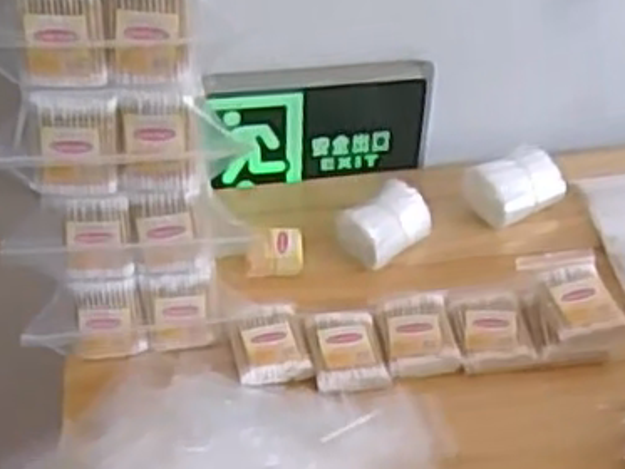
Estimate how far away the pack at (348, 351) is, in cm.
82.5
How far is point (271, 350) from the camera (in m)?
0.82
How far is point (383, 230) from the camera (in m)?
0.89
